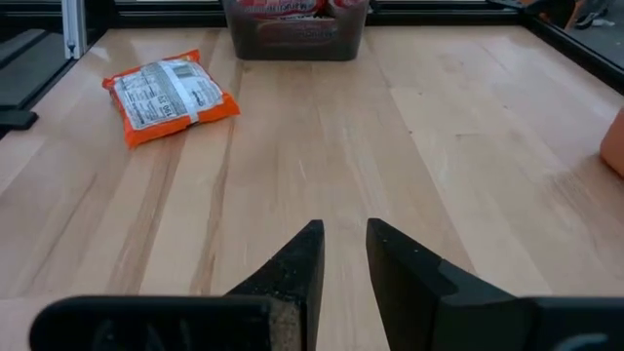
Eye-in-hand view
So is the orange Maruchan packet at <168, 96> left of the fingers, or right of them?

Left.

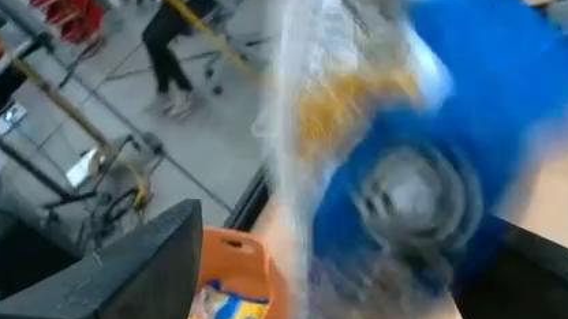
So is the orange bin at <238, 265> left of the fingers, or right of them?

Left.

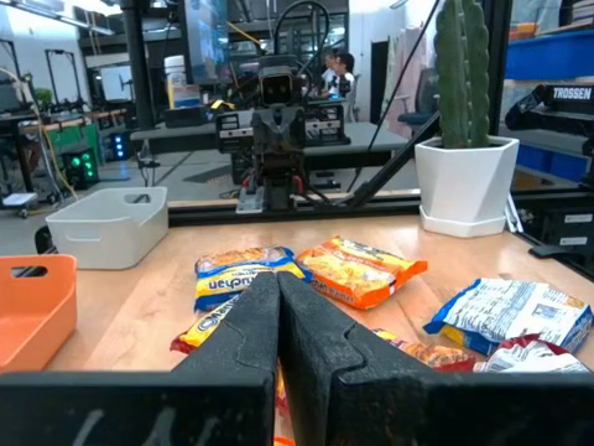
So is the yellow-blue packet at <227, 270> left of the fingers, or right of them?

Left.

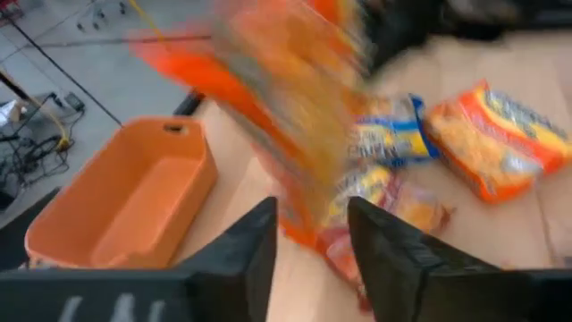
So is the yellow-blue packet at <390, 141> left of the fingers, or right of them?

Right.

